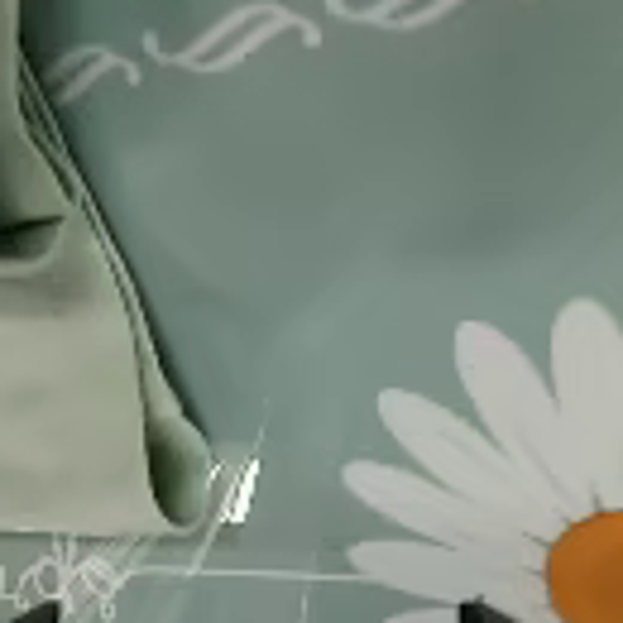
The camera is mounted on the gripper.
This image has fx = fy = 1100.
Find the distance between point [524, 280] and point [83, 395]. Give it in m. Answer in a sentence.
Answer:
The distance separating point [524, 280] and point [83, 395] is roughly 0.104m.
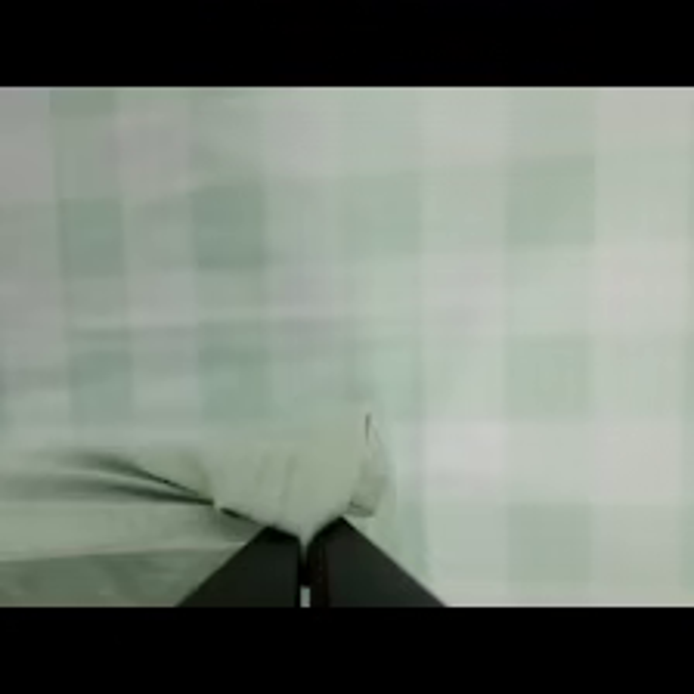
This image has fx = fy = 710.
Find the distance between point [82, 410] and point [401, 388]. Give it in m. Answer in a sentence.
Answer:
The distance separating point [82, 410] and point [401, 388] is roughly 0.176m.
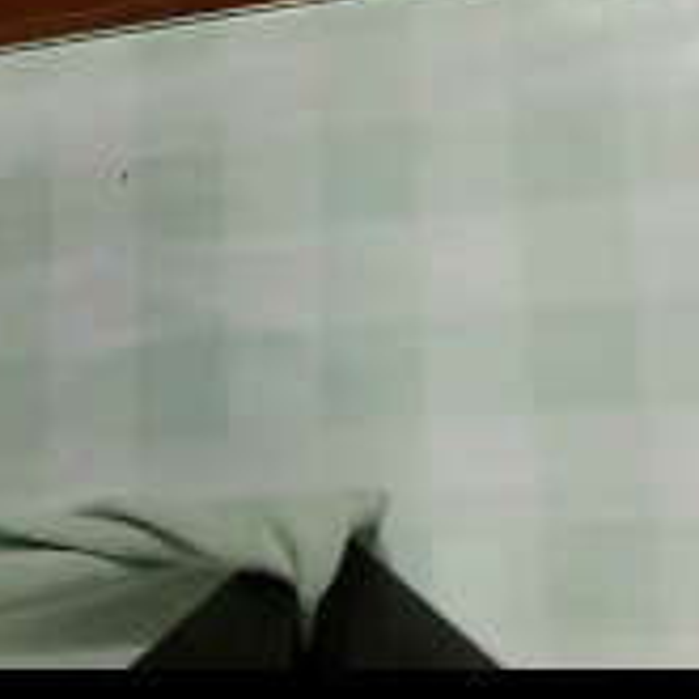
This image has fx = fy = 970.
Find the distance between point [578, 171] and point [408, 180]. Give it in m. Answer in a sentence.
Answer:
The distance separating point [578, 171] and point [408, 180] is roughly 0.066m.
